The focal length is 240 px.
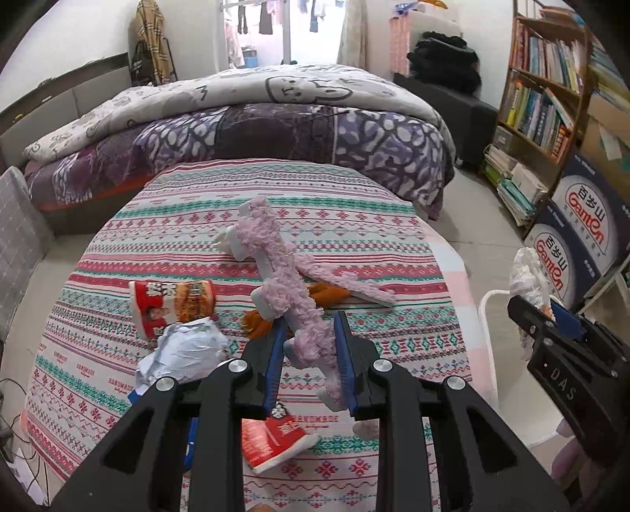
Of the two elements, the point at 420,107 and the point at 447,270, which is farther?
the point at 420,107

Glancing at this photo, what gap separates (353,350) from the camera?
0.089 metres

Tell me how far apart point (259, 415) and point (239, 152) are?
0.525 meters

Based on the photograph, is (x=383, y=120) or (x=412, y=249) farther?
(x=383, y=120)

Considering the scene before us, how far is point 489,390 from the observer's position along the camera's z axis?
18.0 centimetres

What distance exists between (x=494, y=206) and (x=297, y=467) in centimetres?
119.9

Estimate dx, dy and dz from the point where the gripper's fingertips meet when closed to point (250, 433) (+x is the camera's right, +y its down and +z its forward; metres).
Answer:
(-0.042, 0.086, 0.004)

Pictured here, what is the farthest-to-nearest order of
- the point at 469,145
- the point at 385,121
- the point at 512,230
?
the point at 469,145 > the point at 512,230 > the point at 385,121

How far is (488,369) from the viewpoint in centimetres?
19.6

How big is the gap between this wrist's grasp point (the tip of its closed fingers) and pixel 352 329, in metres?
0.121

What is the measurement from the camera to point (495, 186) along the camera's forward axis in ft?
2.931

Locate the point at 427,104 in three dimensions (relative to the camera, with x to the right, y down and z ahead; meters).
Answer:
(0.316, -0.424, 0.500)

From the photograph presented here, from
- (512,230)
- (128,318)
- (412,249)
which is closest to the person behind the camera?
(128,318)

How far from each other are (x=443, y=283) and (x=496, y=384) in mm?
145

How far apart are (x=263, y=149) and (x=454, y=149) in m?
0.559

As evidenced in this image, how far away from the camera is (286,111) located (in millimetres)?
460

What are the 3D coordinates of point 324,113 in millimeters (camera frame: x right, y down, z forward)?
(31, -322, 459)

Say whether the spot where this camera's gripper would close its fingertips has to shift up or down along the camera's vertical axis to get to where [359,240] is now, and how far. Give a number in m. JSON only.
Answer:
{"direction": "up", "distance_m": 0.061}

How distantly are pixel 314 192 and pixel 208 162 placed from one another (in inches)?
10.65

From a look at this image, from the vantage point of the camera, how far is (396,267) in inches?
11.28

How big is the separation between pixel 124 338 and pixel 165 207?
237 mm

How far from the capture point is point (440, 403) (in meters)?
0.062

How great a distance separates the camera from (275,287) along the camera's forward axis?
108mm

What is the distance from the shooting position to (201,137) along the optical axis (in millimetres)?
466

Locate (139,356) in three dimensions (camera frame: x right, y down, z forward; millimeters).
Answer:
(-189, 106, 205)

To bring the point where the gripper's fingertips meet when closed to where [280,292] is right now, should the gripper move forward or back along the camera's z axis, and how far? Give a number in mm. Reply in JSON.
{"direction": "back", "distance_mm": 21}

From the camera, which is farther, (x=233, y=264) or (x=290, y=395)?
(x=233, y=264)
